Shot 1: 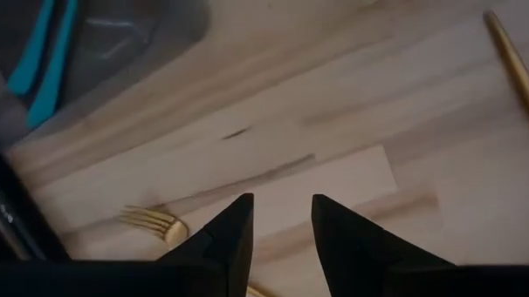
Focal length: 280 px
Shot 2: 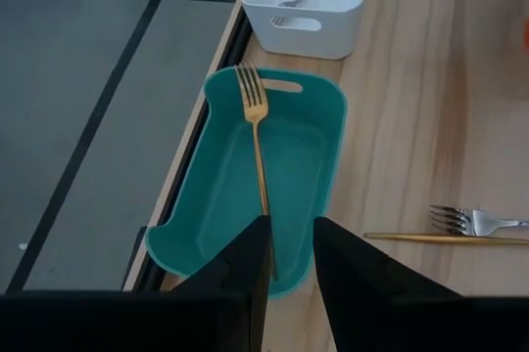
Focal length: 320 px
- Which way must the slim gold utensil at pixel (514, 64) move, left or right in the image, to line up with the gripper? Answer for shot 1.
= left
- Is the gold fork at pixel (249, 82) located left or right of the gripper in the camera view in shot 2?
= left
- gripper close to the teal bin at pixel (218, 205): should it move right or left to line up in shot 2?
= left
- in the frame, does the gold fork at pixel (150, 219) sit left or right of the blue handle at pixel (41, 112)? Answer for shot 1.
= right
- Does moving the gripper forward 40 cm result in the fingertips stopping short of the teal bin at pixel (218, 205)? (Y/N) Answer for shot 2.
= N
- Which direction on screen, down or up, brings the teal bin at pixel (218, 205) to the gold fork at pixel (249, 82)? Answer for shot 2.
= up
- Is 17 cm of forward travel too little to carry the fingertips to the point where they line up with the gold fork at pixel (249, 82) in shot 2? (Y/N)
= Y
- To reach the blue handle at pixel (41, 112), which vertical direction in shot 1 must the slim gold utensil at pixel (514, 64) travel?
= down
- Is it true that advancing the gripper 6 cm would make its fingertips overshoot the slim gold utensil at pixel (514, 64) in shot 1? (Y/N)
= N
